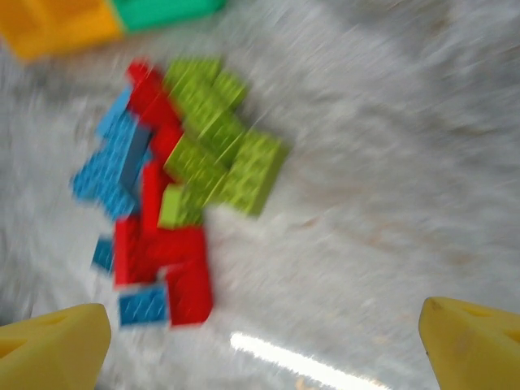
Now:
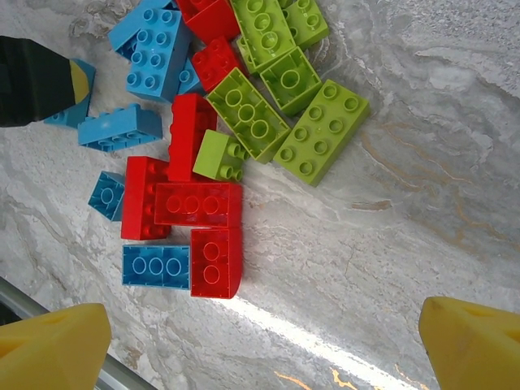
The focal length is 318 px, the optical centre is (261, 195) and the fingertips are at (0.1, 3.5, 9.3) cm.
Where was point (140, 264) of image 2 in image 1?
[132, 308]
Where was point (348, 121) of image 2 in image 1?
[266, 160]
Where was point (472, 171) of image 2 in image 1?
[375, 180]
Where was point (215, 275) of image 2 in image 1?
[188, 305]
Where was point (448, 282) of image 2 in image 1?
[374, 280]
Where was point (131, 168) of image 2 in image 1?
[116, 229]
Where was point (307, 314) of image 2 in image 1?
[269, 331]
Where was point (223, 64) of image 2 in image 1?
[171, 141]
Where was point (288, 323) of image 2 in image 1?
[255, 342]
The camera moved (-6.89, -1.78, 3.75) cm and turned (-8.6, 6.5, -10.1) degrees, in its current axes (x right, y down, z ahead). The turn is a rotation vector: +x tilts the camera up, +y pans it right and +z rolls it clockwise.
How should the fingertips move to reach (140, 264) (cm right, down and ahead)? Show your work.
Match in image 1: (132, 308)
Lens distortion: small
Without the rotation = (132, 308) rotated by (8.6, -6.5, 10.1) degrees = (79, 234)
Disparity in x = 79 − 140 = -61 px
Pixels from centre = 79 − 261 = -182 px
Depth = (focal length × move right − pixels from centre × move ahead) ÷ disparity = (318 × (-6.89) − (-182) × 3.75) ÷ (-61) = (-2191.02 − (-682.5)) ÷ (-61) = -1508.52 ÷ (-61) = 24.7 cm
Right of the camera = (x − centre x) × depth ÷ focal length = (140 − 261) × 24.7 ÷ 318 = -9.4 cm
Down from the camera = (y − centre y) × depth ÷ focal length = (264 − 195) × 24.7 ÷ 318 = 5.4 cm
From the fingertips = (right, down, depth) − fingertips = (-9.4, 5.4, 24.7) − (0.1, 3.5, 9.3) = (-9.5, 1.9, 15.4) cm
Between the fingers? no
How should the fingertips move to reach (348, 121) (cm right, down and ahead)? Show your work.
Match in image 1: (266, 160)
Lens distortion: small
Without the rotation = (266, 160) rotated by (8.6, -6.5, 10.1) degrees = (240, 109)
Disparity in x = 240 − 348 = -108 px
Pixels from centre = 240 − 261 = -21 px
Depth = (focal length × move right − pixels from centre × move ahead) ÷ disparity = (318 × (-6.89) − (-21) × 3.75) ÷ (-108) = (-2191.02 − (-78.75)) ÷ (-108) = -2112.27 ÷ (-108) = 19.6 cm
Right of the camera = (x − centre x) × depth ÷ focal length = (348 − 261) × 19.6 ÷ 318 = 5.4 cm
Down from the camera = (y − centre y) × depth ÷ focal length = (121 − 195) × 19.6 ÷ 318 = -4.6 cm
From the fingertips = (right, down, depth) − fingertips = (5.4, -4.6, 19.6) − (0.1, 3.5, 9.3) = (5.3, -8.1, 10.3) cm
Between the fingers? no
